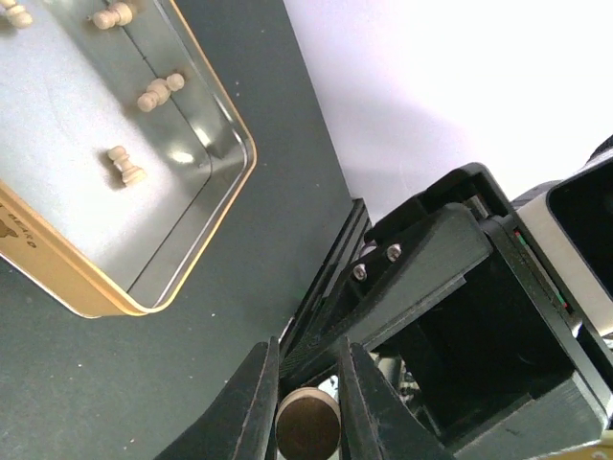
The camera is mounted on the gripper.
Query: Who's closer to the camera, the point at [492, 428] or the point at [594, 297]?
[1] the point at [594, 297] [2] the point at [492, 428]
Result: 2
Query: distance from camera to the point at [340, 80]?
[1] 225 mm [2] 134 mm [3] 378 mm [4] 634 mm
Result: 4
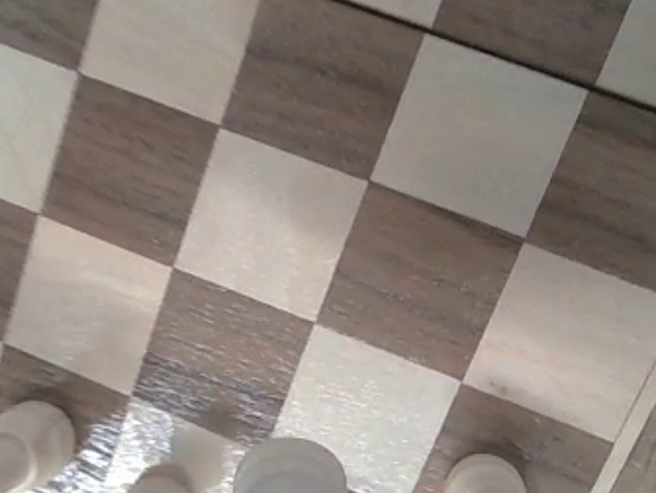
Query: distance from camera to the point at [106, 315]?
[1] 664 mm [2] 321 mm [3] 155 mm [4] 75 mm
Result: 3
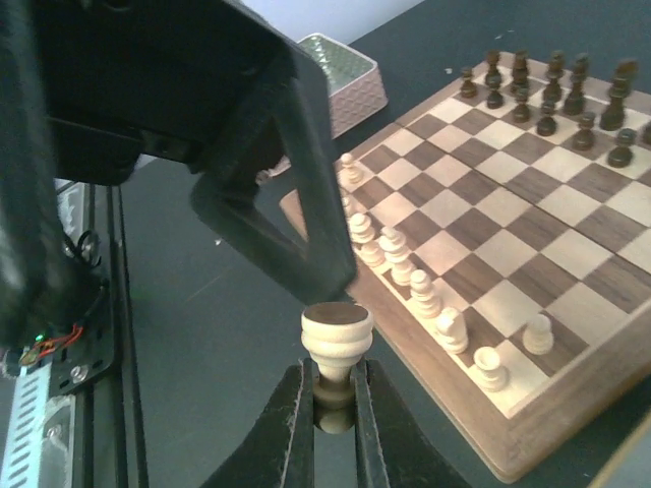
Query: distance from camera to the point at [291, 118]?
[1] 80 mm [2] 54 mm [3] 118 mm [4] 174 mm
Result: 3
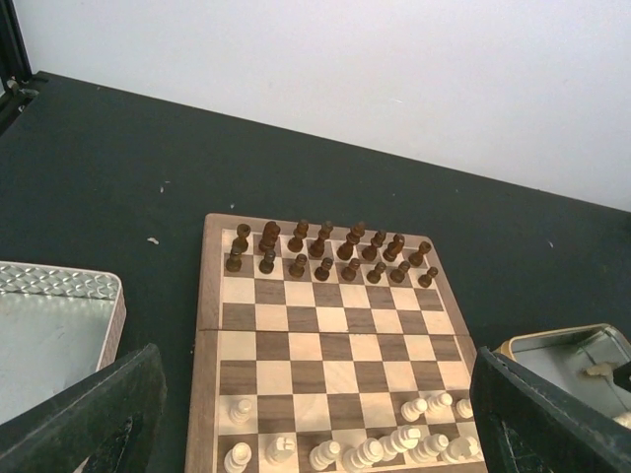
Query: distance from camera to the point at [571, 352]?
[1] 267 mm [2] 479 mm
Result: 2
